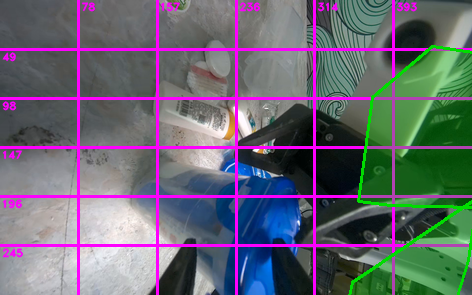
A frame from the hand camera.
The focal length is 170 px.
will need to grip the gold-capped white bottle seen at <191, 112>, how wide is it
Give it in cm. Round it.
4
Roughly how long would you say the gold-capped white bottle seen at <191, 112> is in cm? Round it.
12
